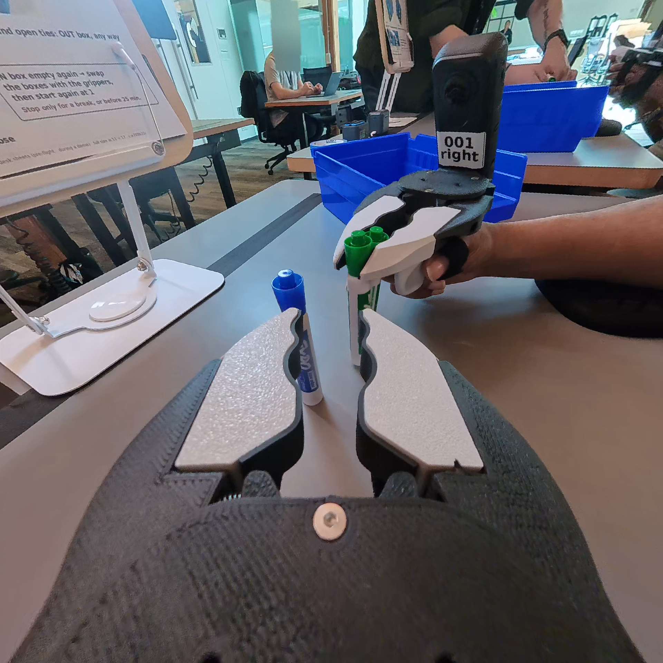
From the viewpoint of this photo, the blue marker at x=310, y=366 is 20.3 cm away.
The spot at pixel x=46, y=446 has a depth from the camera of 22.3 cm.
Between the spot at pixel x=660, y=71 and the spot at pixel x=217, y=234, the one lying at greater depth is the spot at pixel x=660, y=71.
